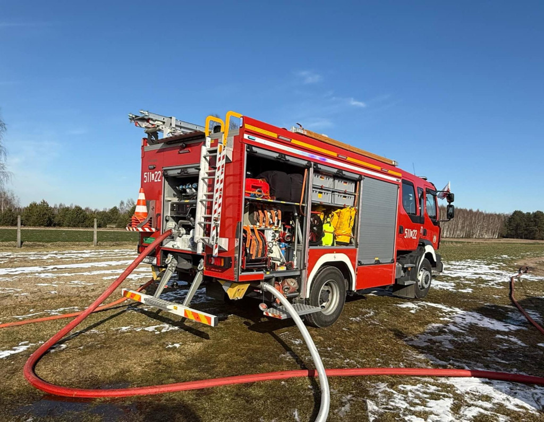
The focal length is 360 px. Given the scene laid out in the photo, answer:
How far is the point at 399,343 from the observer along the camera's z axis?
5.53 meters

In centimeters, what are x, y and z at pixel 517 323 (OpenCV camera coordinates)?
(490, 224, 718)

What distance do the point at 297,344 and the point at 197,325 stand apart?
1745 millimetres

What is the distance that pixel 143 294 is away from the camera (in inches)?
204

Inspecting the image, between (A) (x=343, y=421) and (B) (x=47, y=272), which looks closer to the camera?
(A) (x=343, y=421)

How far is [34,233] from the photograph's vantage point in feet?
106

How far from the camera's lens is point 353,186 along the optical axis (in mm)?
6680

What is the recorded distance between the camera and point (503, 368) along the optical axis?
4.73m

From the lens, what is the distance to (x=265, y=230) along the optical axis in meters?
5.29

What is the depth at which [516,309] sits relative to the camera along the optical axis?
8.52 metres

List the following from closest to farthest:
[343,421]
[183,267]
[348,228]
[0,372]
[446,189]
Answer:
1. [343,421]
2. [0,372]
3. [183,267]
4. [348,228]
5. [446,189]

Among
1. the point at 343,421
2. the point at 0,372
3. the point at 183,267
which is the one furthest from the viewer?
the point at 183,267

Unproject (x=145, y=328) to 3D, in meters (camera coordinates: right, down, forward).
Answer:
(-1.97, 1.82, 5.59)

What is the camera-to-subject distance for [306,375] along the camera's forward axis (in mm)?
4066

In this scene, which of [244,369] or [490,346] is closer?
[244,369]

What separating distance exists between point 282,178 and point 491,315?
5.93 meters

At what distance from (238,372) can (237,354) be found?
575mm

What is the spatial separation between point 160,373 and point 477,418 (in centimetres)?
324

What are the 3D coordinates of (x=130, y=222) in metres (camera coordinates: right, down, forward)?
(-2.40, 0.20, 6.10)

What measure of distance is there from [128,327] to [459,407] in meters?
4.57

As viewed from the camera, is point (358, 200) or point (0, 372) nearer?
point (0, 372)

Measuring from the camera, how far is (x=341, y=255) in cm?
625

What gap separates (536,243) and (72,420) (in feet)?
270
